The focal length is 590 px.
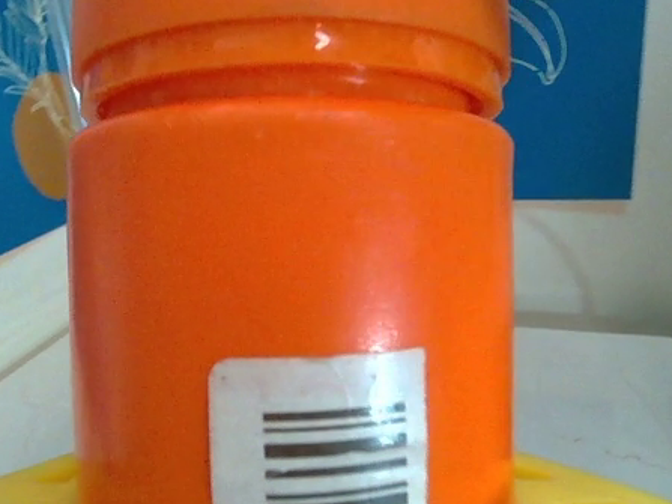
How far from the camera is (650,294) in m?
0.66

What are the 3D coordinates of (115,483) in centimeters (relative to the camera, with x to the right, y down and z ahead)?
(-2.1, 2.2, 5.4)

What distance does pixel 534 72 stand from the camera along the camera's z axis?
61.3cm

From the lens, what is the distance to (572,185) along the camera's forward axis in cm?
64.2

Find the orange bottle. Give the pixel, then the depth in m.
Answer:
(287, 316), 0.049 m

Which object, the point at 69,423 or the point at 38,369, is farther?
the point at 38,369

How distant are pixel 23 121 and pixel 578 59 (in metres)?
0.62

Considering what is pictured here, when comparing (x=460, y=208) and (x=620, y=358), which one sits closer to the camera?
(x=460, y=208)

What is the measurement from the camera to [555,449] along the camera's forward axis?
469 millimetres

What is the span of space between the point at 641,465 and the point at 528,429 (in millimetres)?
82

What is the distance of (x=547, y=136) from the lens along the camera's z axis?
2.071ft

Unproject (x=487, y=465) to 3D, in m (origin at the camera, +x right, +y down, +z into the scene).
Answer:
(0.015, 0.021, 0.059)

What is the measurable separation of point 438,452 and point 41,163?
0.77 meters

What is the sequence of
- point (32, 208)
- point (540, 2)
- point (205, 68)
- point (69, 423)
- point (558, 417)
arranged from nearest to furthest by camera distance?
point (205, 68) < point (558, 417) < point (69, 423) < point (540, 2) < point (32, 208)

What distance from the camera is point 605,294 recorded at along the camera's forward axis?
672 mm

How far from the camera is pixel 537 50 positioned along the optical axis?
0.60 meters

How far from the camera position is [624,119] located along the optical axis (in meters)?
0.60
